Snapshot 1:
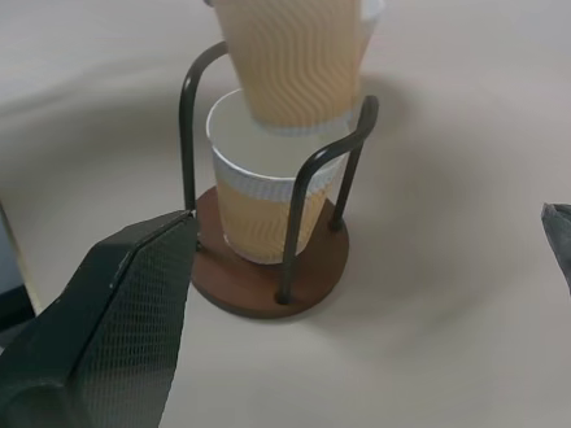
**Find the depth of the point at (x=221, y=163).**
Roughly 24.0 cm.

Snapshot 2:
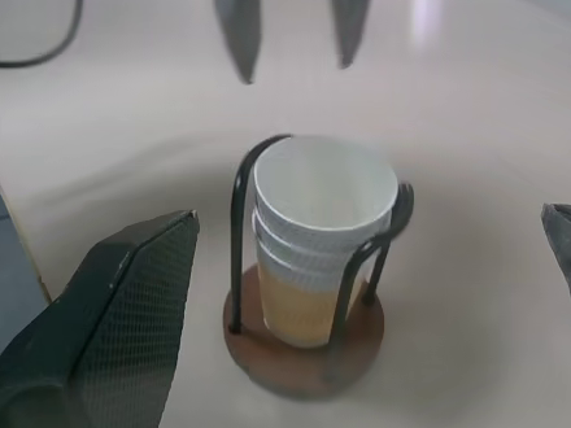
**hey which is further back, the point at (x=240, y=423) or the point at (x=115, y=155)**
The point at (x=115, y=155).

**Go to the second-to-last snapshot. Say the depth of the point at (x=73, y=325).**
Roughly 6.5 cm.

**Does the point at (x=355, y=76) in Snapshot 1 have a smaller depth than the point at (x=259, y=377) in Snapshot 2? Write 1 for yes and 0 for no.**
1

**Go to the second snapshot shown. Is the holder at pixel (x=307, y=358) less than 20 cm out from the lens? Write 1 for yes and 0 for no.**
0

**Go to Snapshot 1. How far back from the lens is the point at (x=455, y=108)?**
Roughly 43.7 cm.

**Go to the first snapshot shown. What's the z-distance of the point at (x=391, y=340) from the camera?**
Roughly 29.3 cm.

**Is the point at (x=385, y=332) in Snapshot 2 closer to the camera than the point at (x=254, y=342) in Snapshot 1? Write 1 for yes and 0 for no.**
0

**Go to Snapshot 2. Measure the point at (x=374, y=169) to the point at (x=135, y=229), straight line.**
Roughly 18.2 cm.

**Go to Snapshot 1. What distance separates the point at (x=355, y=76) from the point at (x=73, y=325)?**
Roughly 19.5 cm.

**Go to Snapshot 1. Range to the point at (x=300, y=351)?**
Roughly 28.6 cm.

